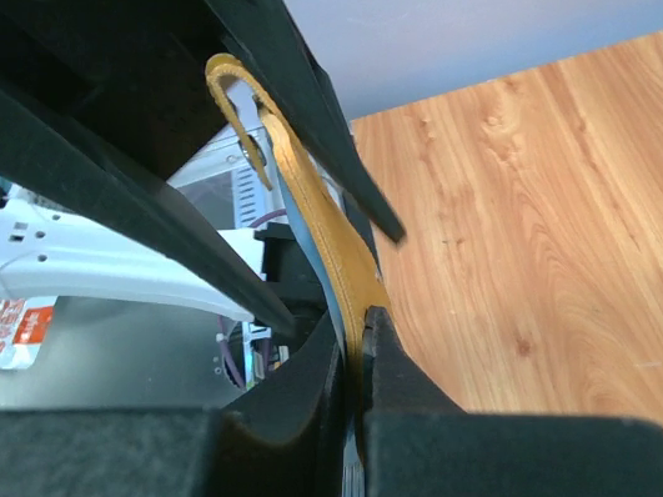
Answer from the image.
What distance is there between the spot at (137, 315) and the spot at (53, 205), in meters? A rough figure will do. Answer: 0.23 m.
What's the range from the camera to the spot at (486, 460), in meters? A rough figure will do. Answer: 0.03 m.
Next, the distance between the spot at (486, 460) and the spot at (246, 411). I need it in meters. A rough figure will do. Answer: 0.05 m.
